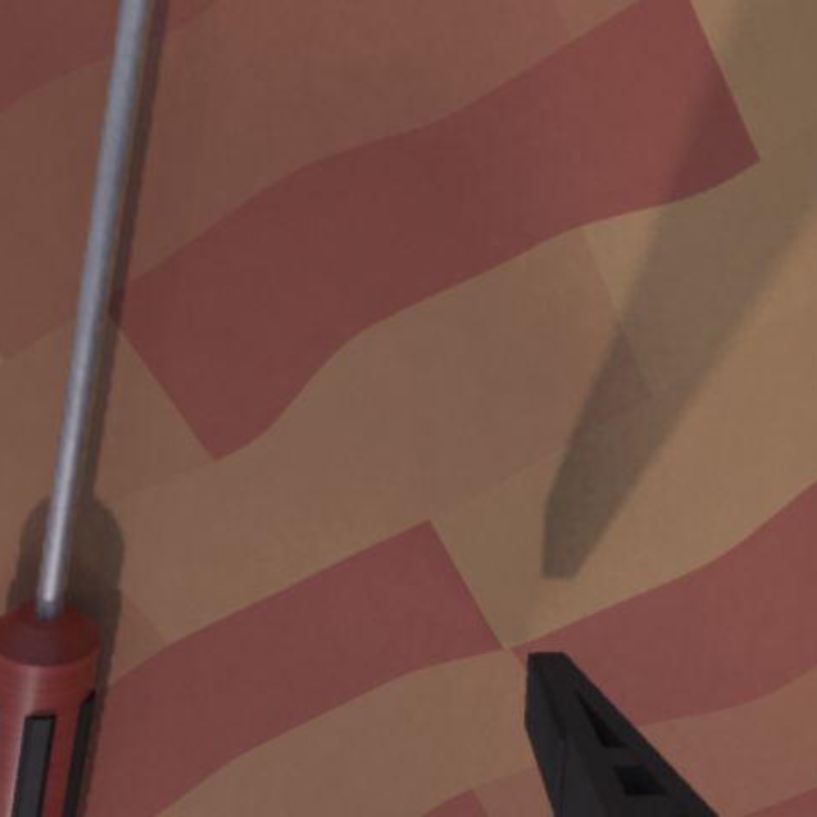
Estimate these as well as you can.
- how much do we translate the arm in the plane normal to the approach direction to target the screwdriver at column 48, row 630
Report lengths in centimeters.
= left 1.2; up 0.7
- How much should the hand move in the plane at right angles to the fingers to point right at pixel column 724, row 108, in centimeters?
= right 6.7; up 6.8
- In the wrist-mounted camera's picture, how far above or below the tool's aim does pixel column 681, row 491 appear, in centimeters?
= up 2.2
- In the gripper frame, what's the up/down move from the current aim to pixel column 778, row 509, in centimeters?
= up 1.9
